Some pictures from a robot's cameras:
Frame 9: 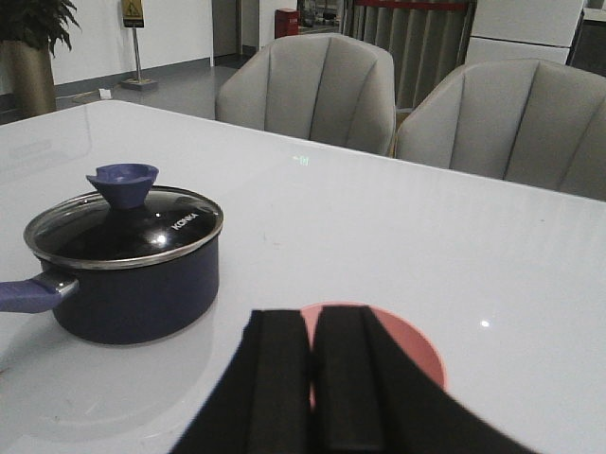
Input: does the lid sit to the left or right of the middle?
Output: left
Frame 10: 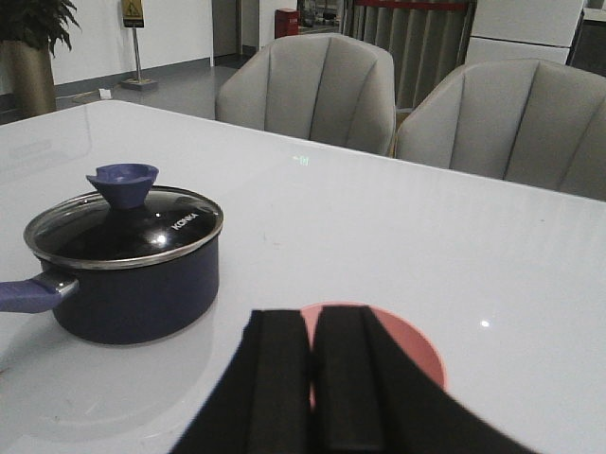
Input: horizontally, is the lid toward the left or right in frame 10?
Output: left
